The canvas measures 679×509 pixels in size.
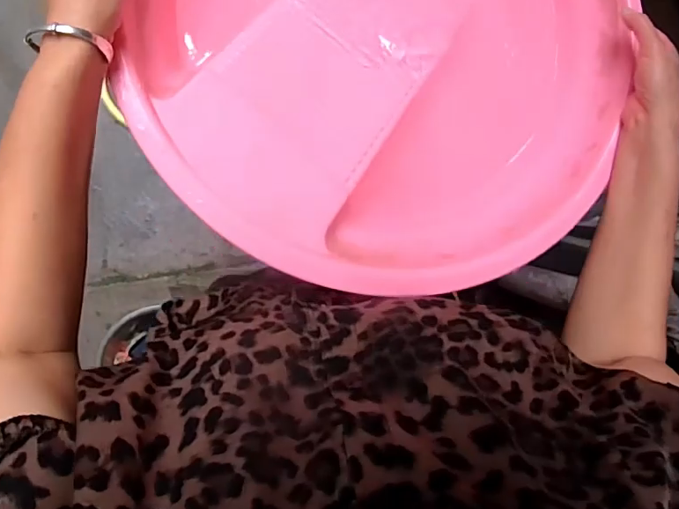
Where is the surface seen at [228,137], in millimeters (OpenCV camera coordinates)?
(-81, -86, 386)

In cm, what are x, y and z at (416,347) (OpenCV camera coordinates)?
(4.5, 5.5, 31.4)

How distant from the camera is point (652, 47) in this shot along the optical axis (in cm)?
38.4

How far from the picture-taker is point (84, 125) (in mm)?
324

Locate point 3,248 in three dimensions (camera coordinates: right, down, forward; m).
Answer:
(-0.207, 0.006, 0.293)

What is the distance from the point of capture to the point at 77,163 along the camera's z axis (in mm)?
325

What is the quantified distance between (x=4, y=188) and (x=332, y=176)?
0.805ft

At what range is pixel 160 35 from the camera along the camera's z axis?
40.0 cm

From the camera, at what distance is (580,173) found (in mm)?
452

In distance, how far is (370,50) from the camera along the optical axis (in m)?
0.454

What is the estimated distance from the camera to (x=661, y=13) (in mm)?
1286

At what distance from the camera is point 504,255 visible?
431mm

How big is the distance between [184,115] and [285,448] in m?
0.244

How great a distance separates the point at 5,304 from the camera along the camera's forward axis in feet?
0.958

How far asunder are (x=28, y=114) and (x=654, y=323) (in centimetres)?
49.9

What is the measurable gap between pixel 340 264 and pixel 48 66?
247 mm
